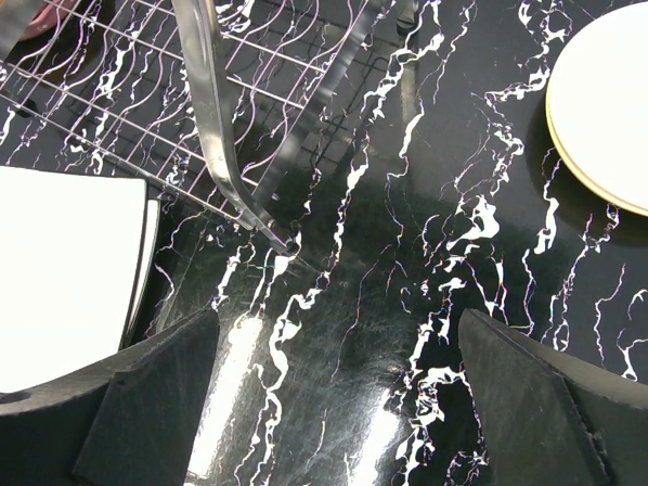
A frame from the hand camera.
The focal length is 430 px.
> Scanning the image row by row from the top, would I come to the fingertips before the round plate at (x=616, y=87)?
no
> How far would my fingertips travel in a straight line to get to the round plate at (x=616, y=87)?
approx. 36.9 centimeters
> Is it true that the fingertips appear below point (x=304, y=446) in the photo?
no
